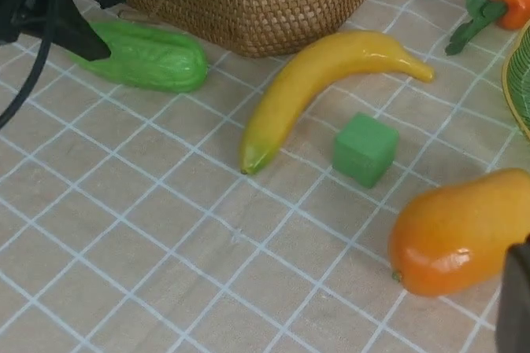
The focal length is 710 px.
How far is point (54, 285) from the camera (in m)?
0.471
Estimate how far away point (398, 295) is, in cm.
46.3
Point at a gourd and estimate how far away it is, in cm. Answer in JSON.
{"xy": [157, 60], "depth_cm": 55.8}
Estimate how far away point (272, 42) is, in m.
0.592
